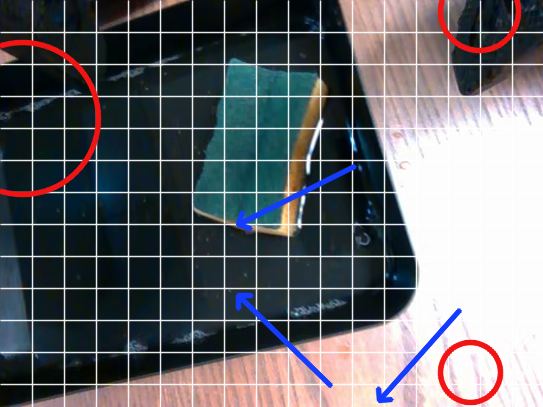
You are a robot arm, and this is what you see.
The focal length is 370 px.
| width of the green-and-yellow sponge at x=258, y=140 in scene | 52mm |
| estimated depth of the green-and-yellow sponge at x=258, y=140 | 201mm |
